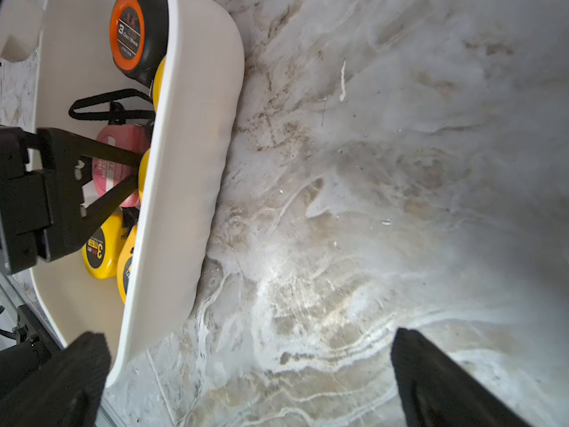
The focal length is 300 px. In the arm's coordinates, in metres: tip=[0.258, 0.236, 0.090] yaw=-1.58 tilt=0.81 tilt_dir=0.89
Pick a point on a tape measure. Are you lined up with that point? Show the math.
Tape measure: pixel (139, 17)
Going straight down, the gripper lands at: (348, 281)
Gap right in the picture ≈ -0.115 m
Gap up in the picture ≈ 0.141 m
Picture right, in the arm's axes = (cos(yaw), sin(yaw)) = (cos(-1.58), sin(-1.58)) = (-0.009, -1.000)
Picture up, in the arm's axes = (-sin(yaw), cos(yaw)) = (1.000, -0.009)
Move = gap right × picture right + gap up × picture up = -0.115 × (-0.009, -1.000) + 0.141 × (1.000, -0.009) = (0.142, 0.114) m
New position = tip + move = (0.258, 0.236) + (0.142, 0.114) = (0.400, 0.350) m
Length of the move = √(0.142² + 0.114²) = 0.182 m
Lined up (within 0.02 m)? 0.182 ≥ 0.02, so no
